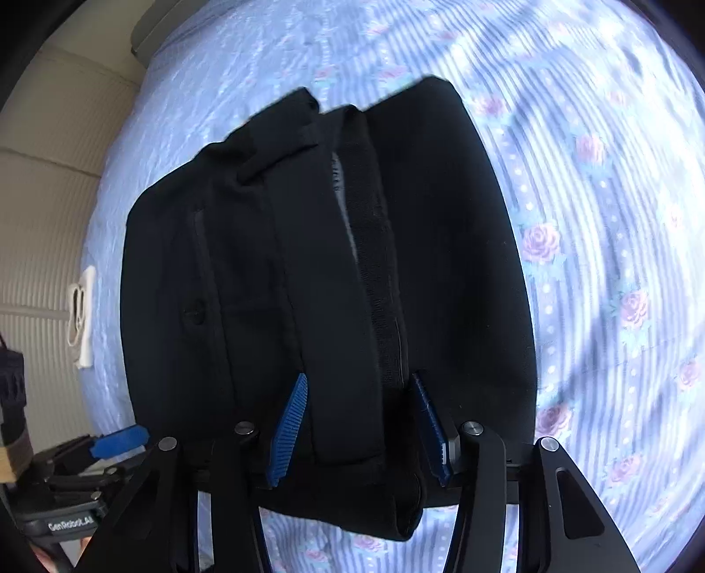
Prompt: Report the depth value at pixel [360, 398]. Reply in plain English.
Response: The distance from the camera to pixel [360, 398] is 4.4 inches.

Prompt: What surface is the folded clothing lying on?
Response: It is lying on a blue and white striped cloth with a pink rose pattern.

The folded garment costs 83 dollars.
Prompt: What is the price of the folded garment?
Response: The folded garment costs 83 dollars.

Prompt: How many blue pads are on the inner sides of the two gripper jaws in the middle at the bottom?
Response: Two

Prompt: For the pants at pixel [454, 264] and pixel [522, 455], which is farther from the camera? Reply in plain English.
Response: For the pants at pixel [454, 264] versus pixel [522, 455], the deeper object is the pants at pixel [454, 264].

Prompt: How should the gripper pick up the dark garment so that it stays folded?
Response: Grip all the layers together

